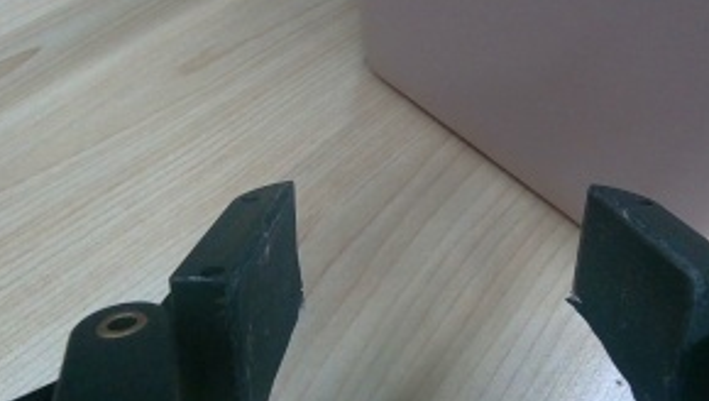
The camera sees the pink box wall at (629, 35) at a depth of 124 mm.
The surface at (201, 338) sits 75 mm from the camera.
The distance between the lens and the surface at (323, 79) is 220 mm.
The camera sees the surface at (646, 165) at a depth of 144 mm.
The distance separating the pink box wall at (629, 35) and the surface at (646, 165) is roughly 40 mm.
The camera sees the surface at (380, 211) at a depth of 187 mm.
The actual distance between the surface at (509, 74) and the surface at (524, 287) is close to 68 mm.
